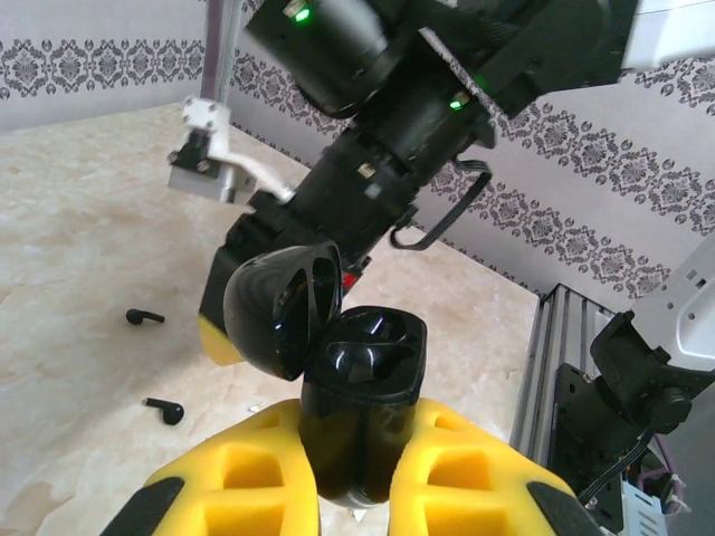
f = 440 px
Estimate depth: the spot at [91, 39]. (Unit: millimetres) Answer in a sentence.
It's roughly 607 millimeters from the lens.
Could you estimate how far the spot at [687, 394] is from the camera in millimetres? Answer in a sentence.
The depth is 369 millimeters.
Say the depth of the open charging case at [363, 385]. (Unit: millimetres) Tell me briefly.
Depth: 72 millimeters.
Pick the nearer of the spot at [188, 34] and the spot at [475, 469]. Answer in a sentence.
The spot at [475, 469] is in front.
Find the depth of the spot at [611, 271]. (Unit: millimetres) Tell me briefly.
684 millimeters or so.
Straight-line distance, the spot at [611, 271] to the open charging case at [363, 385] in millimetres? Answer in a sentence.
I get 736 millimeters.
